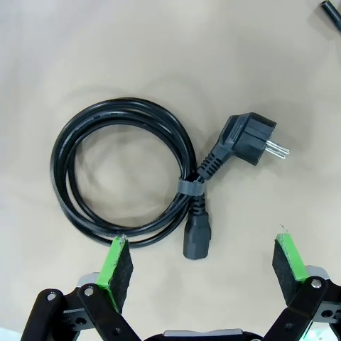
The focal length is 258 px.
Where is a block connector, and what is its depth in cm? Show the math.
Pixel: (195, 241)
Endpoints: (185, 226), (210, 227)
Apparent size = sqrt((210 - 185)^2 + (227 - 226)^2) = 25 px
True size ≈ 2.1 cm
Distance from the camera = focal length * true size / apparent size = 258 * 2.1 / 25 = 21.7 cm
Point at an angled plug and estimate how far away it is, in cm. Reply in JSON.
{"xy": [254, 139], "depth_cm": 18.2}
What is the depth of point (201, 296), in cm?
25.3
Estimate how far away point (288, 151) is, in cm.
20.1
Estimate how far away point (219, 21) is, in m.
0.19
